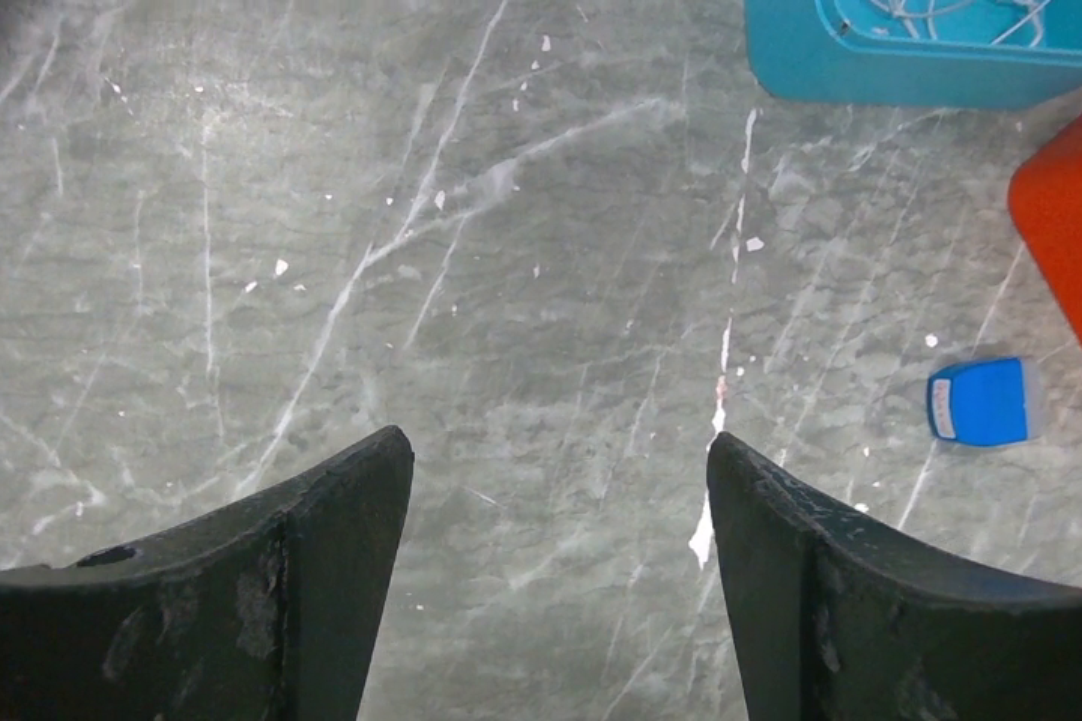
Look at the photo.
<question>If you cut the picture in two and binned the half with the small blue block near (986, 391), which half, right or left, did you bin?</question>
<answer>Right.</answer>
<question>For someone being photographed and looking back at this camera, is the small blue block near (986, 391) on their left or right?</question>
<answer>Left.</answer>
